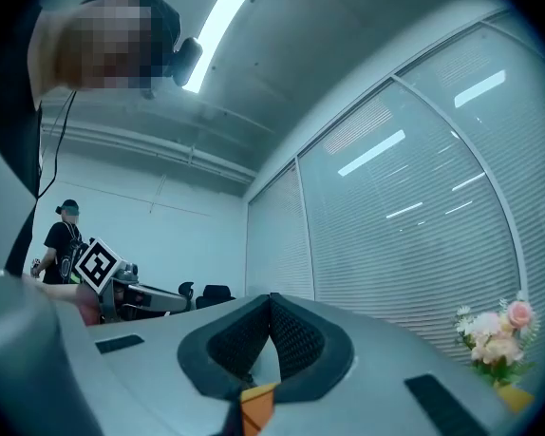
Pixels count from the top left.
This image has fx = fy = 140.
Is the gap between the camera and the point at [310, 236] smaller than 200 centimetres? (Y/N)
Y
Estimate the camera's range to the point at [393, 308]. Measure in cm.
48 centimetres.
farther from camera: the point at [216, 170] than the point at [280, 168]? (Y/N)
Y
